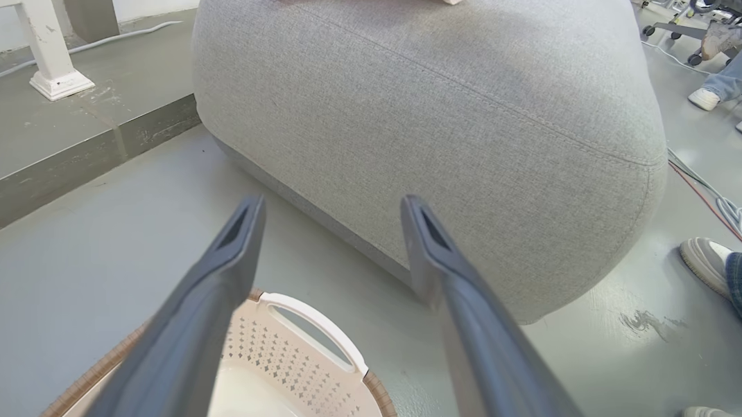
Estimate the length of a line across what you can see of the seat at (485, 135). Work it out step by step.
True size ≈ 50.3 cm
Opposite edges: (215, 139), (664, 134)
Size in pixels = √((664 − 215)² + (139 − 134)²) = 449 px
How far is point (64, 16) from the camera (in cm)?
70.6
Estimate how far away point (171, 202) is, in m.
0.531
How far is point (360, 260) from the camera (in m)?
0.523
